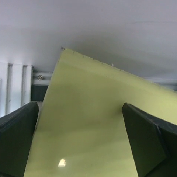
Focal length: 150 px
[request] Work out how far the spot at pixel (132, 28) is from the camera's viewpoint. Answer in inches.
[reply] 6.5 in.
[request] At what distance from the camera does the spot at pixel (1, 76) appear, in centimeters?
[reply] 29.7 cm.
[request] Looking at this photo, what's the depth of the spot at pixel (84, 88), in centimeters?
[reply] 14.4 cm.
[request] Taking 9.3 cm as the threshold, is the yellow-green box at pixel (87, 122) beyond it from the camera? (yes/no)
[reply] Yes.
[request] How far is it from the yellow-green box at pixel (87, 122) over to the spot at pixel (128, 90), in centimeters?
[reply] 5.4 cm.
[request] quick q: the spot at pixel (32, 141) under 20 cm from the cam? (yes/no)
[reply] Yes.
